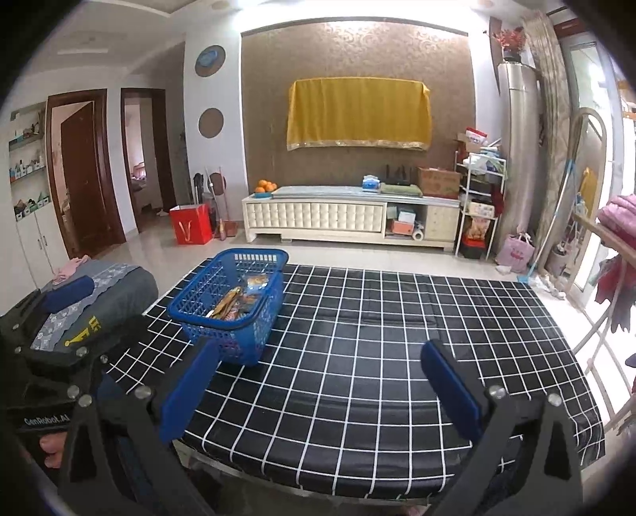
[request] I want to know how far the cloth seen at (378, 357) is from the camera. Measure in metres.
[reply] 0.434 m
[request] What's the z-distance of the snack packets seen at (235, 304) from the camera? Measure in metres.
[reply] 0.510 m
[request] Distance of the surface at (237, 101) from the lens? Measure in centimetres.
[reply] 174.7 cm
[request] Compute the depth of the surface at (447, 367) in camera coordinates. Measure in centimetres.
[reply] 8.5 cm
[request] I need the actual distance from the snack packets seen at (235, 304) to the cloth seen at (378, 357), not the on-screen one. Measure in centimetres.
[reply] 32.1 cm
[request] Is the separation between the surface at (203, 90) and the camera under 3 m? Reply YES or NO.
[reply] YES
